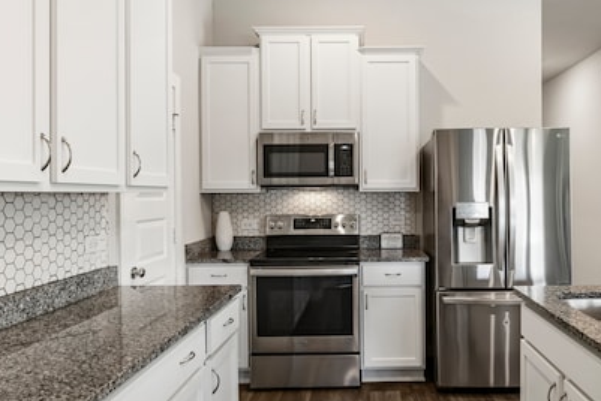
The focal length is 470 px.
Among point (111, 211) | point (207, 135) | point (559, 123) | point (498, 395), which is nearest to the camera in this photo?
point (111, 211)

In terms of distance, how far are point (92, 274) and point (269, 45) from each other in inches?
82.3

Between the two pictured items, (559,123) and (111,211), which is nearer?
(111,211)

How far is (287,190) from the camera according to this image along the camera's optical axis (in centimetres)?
383

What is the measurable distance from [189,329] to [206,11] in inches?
114

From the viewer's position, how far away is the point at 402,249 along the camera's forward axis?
367 centimetres

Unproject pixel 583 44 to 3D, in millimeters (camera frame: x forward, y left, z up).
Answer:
(5003, -3255, 1805)

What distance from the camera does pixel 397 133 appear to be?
345cm

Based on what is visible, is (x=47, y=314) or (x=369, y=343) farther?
(x=369, y=343)

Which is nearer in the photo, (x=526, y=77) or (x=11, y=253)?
(x=11, y=253)

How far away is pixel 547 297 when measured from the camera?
1.83 metres

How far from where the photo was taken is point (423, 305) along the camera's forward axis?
3207 mm

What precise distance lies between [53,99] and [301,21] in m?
2.78

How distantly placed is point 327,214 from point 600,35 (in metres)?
3.66

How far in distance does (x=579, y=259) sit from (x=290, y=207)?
13.8ft

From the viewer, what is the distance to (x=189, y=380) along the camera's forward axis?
5.68 ft

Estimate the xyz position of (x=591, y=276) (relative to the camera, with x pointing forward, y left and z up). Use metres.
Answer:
(5.40, -3.61, -0.94)

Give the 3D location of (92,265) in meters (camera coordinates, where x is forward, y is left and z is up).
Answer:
(2.22, 0.89, -0.29)

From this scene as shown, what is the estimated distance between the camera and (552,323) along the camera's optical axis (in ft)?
5.34

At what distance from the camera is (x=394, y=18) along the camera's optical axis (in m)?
3.76

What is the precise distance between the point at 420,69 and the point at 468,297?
1.87 m

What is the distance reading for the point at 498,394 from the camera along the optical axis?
9.96 ft

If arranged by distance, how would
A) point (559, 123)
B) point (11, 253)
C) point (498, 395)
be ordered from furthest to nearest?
1. point (559, 123)
2. point (498, 395)
3. point (11, 253)
